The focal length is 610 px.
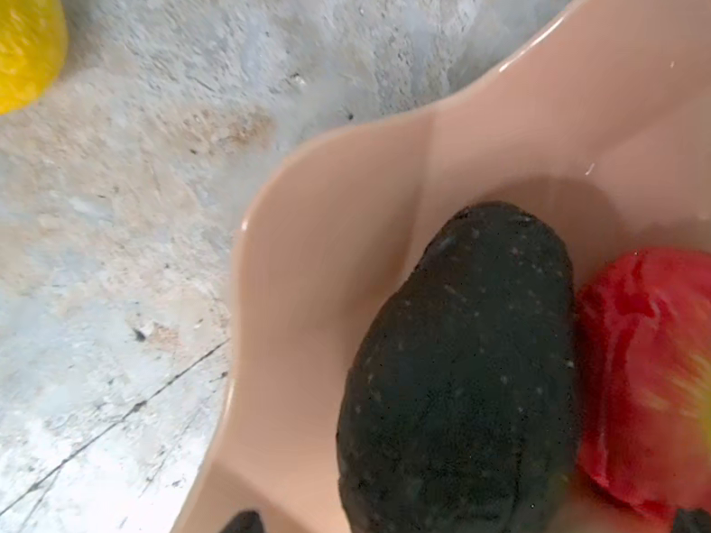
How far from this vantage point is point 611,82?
144mm

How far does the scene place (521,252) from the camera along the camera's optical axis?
138mm

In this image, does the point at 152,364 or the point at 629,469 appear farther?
the point at 152,364

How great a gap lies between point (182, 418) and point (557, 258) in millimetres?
121

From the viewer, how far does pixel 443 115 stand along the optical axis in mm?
140

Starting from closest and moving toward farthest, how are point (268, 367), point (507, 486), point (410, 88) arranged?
1. point (507, 486)
2. point (268, 367)
3. point (410, 88)

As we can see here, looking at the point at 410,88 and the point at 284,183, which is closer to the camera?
the point at 284,183

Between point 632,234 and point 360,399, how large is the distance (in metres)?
0.100

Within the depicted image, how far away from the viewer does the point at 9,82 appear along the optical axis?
0.534ft

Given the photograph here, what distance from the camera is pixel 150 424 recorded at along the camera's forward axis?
0.647 feet

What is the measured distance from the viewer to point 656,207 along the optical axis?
0.569 feet

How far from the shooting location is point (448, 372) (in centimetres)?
12.7

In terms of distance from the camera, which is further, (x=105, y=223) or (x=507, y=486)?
(x=105, y=223)

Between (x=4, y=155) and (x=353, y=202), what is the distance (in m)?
0.114

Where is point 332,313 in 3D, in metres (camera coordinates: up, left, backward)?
(-0.010, 0.004, -0.150)

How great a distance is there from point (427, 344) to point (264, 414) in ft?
0.139

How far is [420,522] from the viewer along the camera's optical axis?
12.6cm

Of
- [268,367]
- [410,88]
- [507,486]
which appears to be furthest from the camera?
[410,88]

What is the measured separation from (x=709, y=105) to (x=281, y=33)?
129 millimetres

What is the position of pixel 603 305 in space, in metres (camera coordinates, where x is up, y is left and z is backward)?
(-0.009, -0.062, -0.144)

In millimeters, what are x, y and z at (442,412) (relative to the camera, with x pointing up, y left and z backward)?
(-27, -19, -126)

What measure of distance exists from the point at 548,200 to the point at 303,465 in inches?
3.64

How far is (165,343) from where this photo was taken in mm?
196
